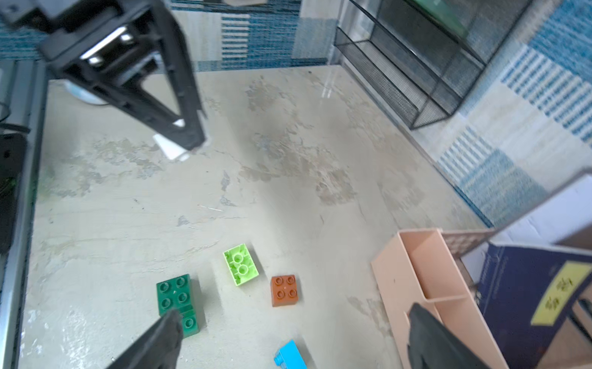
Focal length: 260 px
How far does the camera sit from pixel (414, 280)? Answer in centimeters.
30.1
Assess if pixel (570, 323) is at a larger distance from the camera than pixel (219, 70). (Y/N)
N.
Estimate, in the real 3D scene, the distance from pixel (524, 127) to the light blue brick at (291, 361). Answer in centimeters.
52.3
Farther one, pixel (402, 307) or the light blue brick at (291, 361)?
pixel (402, 307)
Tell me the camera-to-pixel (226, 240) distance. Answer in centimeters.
38.0
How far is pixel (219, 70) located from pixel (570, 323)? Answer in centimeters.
87.2
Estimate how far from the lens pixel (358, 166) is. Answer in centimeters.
53.7
